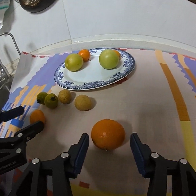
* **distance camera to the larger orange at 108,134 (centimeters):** 10.2
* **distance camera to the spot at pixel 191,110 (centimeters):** 13.5
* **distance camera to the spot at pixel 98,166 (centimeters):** 11.1
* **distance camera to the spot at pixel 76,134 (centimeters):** 14.9
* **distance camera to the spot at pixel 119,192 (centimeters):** 8.3
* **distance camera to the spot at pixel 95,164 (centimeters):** 11.3
